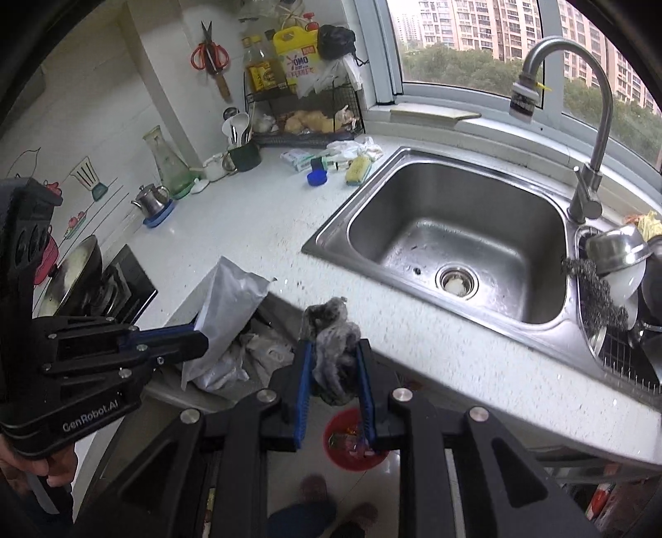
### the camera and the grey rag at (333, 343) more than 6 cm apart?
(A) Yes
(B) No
A

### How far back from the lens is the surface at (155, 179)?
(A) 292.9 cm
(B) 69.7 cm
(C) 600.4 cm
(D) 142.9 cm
B

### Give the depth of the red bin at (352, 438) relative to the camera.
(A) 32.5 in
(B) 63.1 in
A

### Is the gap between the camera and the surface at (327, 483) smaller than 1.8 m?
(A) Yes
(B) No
A

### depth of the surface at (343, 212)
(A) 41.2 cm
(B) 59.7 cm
A

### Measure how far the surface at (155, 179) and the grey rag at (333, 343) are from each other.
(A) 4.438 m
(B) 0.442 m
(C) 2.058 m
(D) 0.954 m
D

